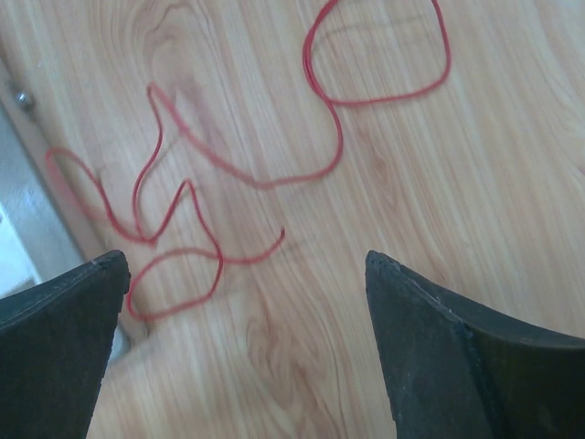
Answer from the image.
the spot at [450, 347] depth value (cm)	8
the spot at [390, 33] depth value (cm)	20
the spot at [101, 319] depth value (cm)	12
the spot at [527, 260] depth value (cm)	20
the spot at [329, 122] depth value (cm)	20
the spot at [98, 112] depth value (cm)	20
